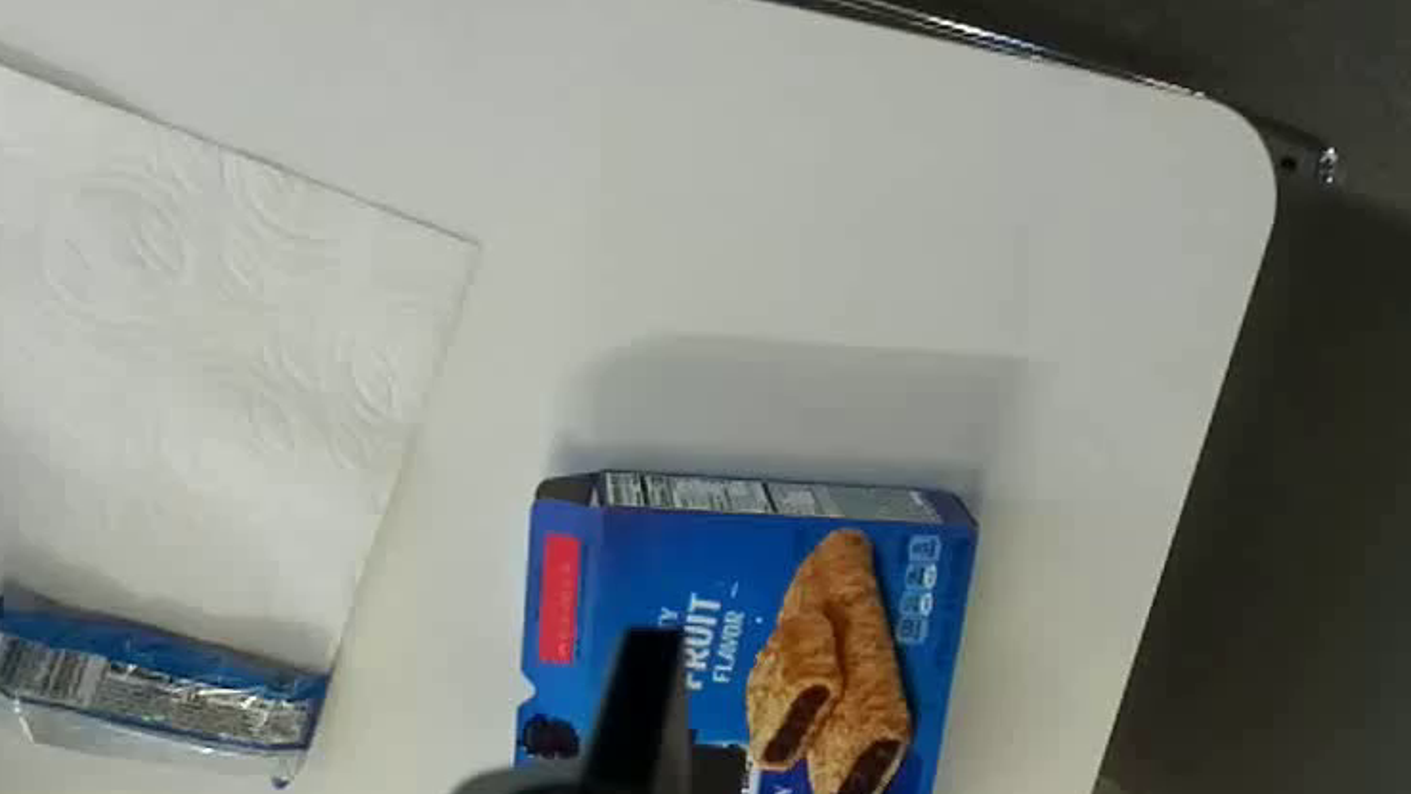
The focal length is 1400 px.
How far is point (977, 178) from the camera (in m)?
0.525
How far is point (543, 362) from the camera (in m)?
0.521
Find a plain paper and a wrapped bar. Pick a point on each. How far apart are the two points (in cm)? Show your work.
Plain paper: at (134, 284), depth ~ 48.3 cm
Wrapped bar: at (144, 685), depth ~ 51.9 cm
Gap in the image plane ~ 14.3 cm
Depth gap = 51.9 - 48.3 = 3.6 cm
Distance = sqrt(gap in the image plane**2 + depth gap**2) = sqrt(14.3**2 + 3.6**2) = 14.7 cm
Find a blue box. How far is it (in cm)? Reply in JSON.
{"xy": [746, 664], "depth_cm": 53.5}
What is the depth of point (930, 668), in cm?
55.4
